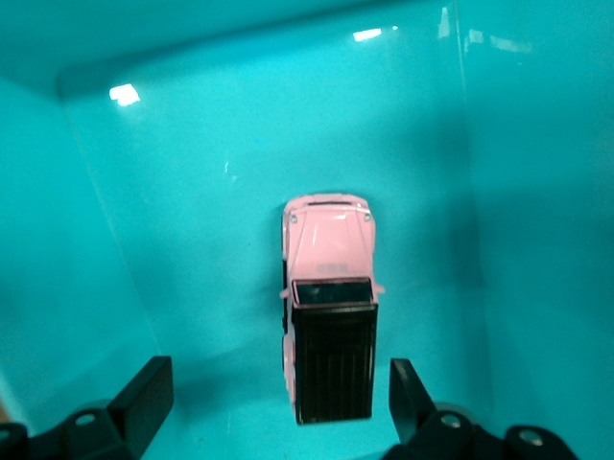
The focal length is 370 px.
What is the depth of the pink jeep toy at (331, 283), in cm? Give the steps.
Physical span ~ 12.5 cm
Edges: (328, 195), (336, 420)
Span in pixels = sqrt((336 - 328)**2 + (420 - 195)**2) = 225 px
Depth = focal length * physical span / span in pixels = 370 * 12.5 / 225 = 20.6 cm
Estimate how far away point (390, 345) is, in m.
0.254
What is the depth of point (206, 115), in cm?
20.4
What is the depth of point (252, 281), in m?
0.233
